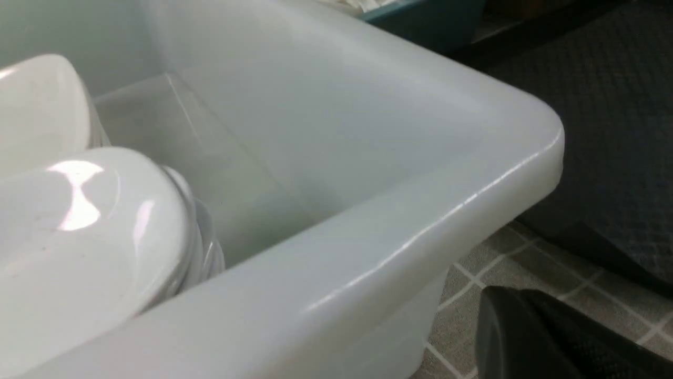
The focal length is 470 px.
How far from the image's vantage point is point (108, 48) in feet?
1.650

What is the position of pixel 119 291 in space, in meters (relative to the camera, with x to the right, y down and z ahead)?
(-0.083, 0.036, 0.180)

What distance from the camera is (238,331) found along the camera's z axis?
104 millimetres

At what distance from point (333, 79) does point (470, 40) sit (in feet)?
1.038

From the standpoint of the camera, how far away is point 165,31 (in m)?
0.494

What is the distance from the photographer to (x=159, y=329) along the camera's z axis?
10.5 centimetres

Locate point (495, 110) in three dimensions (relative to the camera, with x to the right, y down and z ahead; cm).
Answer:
(5.2, -2.8, 15.7)

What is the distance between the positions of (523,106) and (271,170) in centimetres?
24.0

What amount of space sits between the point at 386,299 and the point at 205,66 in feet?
1.182

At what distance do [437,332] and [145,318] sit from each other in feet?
0.585

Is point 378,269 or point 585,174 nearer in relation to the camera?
point 378,269

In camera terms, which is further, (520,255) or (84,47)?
(84,47)

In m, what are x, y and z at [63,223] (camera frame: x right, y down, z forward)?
(-0.123, 0.012, 0.213)

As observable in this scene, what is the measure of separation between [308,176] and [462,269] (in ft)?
0.359

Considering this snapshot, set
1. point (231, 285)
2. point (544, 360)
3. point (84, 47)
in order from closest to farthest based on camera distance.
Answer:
point (544, 360)
point (231, 285)
point (84, 47)

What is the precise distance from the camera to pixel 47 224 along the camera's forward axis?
0.697 ft

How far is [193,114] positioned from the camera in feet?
1.511

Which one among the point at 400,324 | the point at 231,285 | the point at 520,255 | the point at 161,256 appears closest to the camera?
the point at 231,285

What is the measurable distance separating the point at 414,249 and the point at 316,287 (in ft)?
0.091

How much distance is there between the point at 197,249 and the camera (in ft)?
0.594

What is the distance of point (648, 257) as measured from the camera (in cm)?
27.0

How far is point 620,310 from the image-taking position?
9.75 inches

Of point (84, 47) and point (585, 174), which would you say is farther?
point (84, 47)
